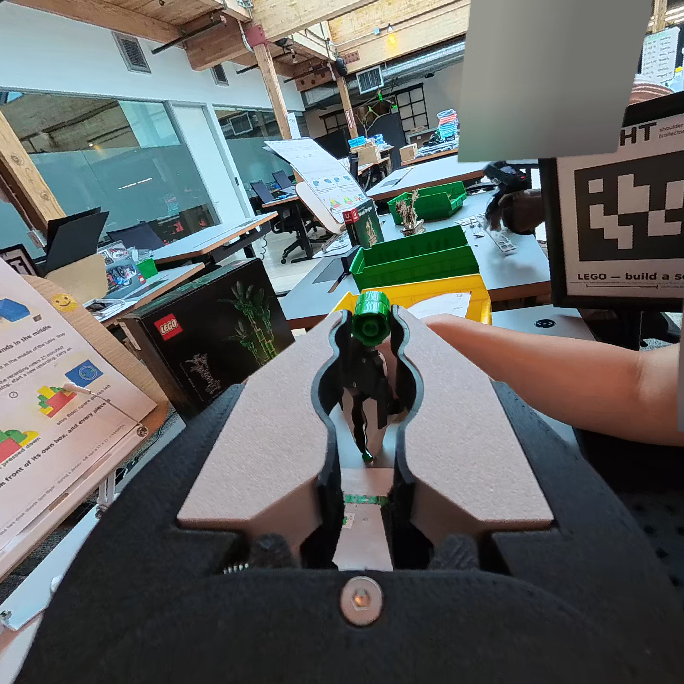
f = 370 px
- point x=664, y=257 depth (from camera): 50.8 cm
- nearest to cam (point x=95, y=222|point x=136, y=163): Point x=95, y=222
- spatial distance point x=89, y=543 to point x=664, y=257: 70.6 cm
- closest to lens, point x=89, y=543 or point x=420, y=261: Point x=89, y=543
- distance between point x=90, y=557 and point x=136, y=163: 629.8 cm
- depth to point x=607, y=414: 35.7 cm
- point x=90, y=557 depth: 6.3 cm
